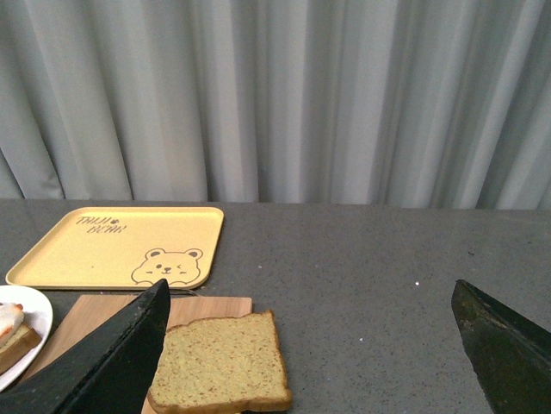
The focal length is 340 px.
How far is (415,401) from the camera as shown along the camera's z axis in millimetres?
359

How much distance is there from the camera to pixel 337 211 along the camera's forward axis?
709mm

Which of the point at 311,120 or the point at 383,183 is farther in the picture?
the point at 383,183

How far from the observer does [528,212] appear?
70.4 centimetres

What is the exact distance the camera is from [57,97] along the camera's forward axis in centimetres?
60.5

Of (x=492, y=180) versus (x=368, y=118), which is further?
(x=492, y=180)

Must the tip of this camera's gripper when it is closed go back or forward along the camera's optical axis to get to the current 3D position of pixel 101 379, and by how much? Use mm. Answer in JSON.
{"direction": "back", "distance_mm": 33}

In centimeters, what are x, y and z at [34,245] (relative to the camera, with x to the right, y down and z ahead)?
(-42.7, 6.0, 60.1)

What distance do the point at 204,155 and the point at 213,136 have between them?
0.052m

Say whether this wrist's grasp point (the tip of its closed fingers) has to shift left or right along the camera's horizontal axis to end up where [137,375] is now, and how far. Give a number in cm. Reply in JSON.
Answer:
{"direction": "left", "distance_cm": 4.1}

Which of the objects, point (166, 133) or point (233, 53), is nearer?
point (233, 53)

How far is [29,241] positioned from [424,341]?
66.5 centimetres

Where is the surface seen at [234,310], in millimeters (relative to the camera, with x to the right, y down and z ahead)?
(-54, 131, 451)

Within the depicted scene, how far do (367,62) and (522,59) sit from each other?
0.258 metres

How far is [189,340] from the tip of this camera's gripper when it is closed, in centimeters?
33.7

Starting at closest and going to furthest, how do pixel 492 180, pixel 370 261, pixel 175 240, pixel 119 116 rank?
pixel 370 261, pixel 175 240, pixel 119 116, pixel 492 180

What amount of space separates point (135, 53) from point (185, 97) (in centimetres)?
10.6

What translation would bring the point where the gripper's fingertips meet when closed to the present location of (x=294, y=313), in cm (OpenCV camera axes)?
(1.8, 11.6, 36.6)

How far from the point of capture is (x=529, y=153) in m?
0.651

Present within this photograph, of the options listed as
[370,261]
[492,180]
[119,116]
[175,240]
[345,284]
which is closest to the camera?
[345,284]

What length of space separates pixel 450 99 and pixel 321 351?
0.501 metres

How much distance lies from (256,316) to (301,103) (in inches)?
15.80

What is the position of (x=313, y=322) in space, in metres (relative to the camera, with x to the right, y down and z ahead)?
(0.050, 0.146, 0.452)

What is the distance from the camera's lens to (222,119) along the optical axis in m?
0.654

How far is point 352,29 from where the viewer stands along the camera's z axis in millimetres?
593

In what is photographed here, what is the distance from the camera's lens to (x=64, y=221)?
0.659 m

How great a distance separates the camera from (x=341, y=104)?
2.176 ft
